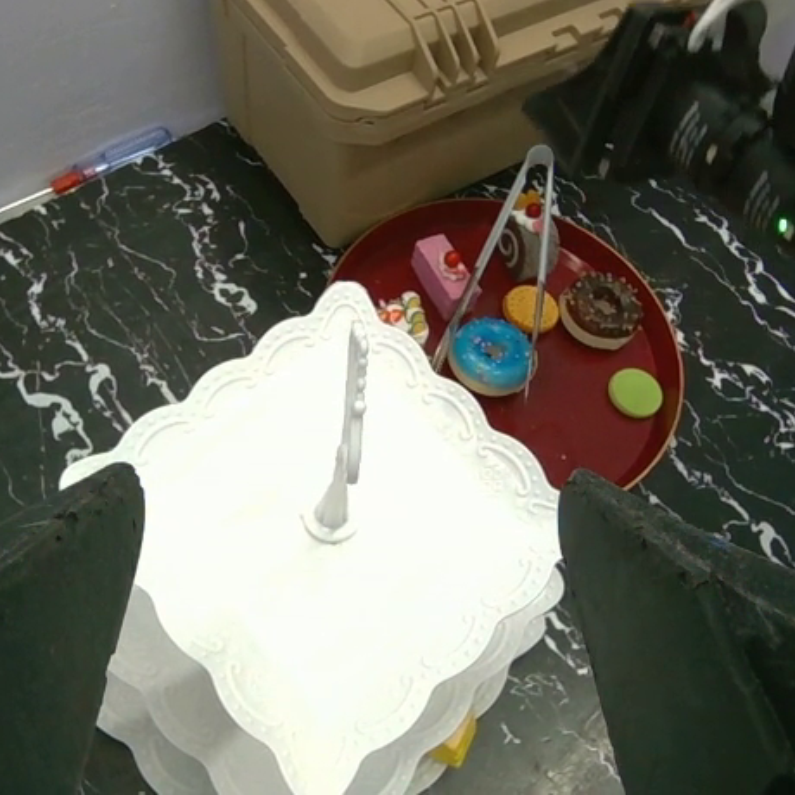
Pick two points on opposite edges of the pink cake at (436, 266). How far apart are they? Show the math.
True span ≈ 6.1 cm
Edges: (420, 242), (458, 300)
Span in pixels = √((458 - 420)² + (300 - 242)²) = 69 px
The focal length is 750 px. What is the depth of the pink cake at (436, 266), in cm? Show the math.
Depth = focal length · true span / span in pixels = 750 · 6.1 / 69 = 66.3 cm
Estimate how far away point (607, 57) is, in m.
0.416
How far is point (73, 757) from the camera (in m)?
0.113
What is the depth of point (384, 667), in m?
0.254
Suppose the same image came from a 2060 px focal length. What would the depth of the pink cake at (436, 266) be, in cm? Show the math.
Depth = focal length · true span / span in pixels = 2060 · 6.1 / 69 = 182.1 cm
